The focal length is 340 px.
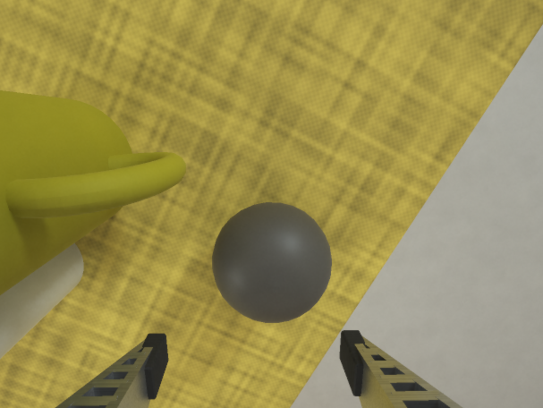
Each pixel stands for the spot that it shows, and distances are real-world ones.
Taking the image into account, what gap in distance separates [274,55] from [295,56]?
0.034 ft

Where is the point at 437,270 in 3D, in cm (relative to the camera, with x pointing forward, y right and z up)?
(99.5, 47.6, -19.4)

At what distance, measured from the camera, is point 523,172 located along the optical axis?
943mm

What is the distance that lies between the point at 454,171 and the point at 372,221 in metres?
0.861

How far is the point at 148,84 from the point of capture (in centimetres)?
16.2

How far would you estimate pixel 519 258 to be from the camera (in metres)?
1.003

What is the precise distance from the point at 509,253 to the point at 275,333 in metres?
1.046

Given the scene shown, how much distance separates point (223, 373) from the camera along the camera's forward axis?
8.05 inches

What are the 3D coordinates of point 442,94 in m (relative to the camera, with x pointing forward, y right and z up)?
(0.174, 0.084, 0.054)

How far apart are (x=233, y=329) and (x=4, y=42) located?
18.8cm

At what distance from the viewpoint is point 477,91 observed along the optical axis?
0.575ft

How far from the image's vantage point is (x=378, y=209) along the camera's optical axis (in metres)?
0.186

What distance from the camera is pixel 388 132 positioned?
17.7 cm

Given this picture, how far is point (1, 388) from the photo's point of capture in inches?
7.74
